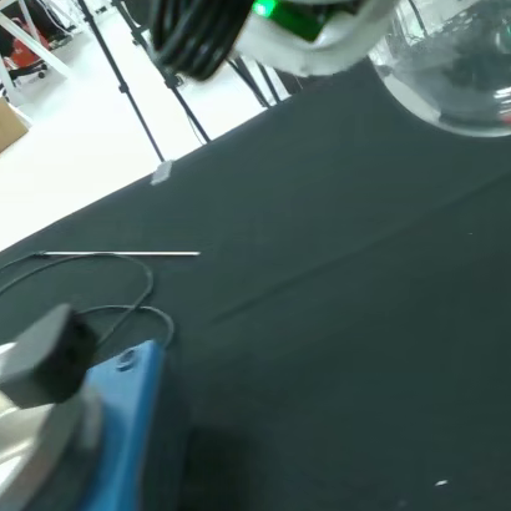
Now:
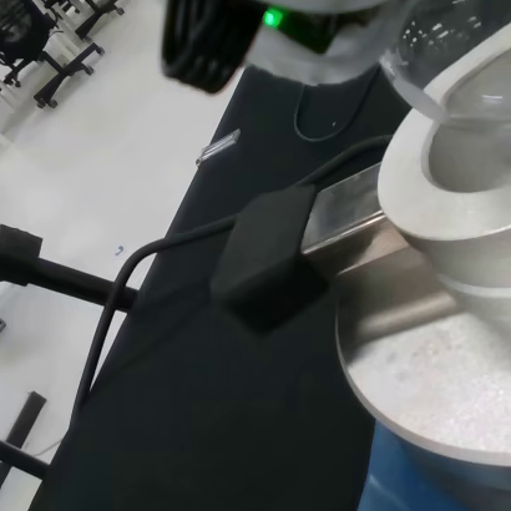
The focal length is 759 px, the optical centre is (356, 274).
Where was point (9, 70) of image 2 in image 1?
out of view
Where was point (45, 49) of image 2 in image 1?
out of view
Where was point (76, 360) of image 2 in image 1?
out of view
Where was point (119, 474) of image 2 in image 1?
out of view
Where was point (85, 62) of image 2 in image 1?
out of view
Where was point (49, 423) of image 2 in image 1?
out of view
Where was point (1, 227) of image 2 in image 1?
out of view
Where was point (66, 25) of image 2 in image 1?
out of view
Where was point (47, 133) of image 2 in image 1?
out of view
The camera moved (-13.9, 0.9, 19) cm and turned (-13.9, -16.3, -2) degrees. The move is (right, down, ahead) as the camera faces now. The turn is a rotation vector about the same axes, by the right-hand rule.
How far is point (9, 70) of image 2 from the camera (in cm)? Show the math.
In image 1: out of view, so can't triangulate
Depth by eye ≈ 643.7 cm
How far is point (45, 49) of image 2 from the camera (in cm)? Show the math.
In image 1: out of view, so can't triangulate
Depth by eye ≈ 615.5 cm
